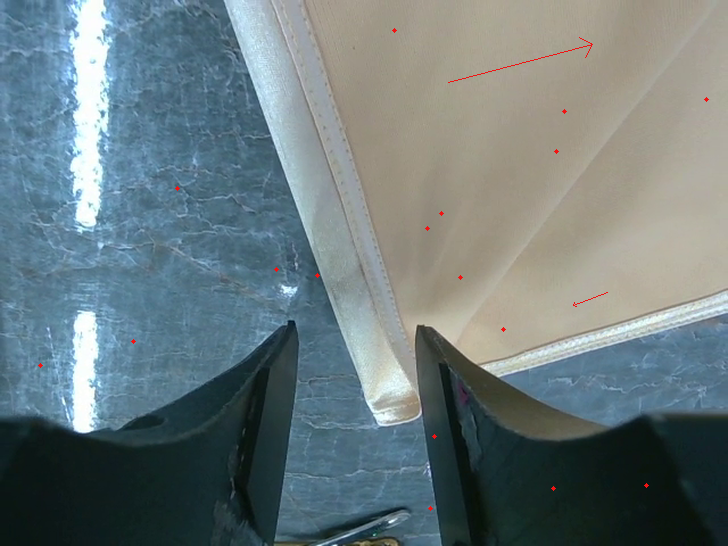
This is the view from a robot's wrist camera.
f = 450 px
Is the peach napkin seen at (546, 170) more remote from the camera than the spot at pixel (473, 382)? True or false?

true

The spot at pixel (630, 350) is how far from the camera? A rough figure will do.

0.21m

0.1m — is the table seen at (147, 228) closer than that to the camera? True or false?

false

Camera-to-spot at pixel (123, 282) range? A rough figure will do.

0.15m

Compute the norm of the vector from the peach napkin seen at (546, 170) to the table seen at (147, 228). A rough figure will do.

0.13m

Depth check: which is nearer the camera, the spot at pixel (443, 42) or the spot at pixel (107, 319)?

the spot at pixel (443, 42)

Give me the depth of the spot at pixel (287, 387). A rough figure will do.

0.13m

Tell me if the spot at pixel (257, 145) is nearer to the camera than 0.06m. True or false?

false

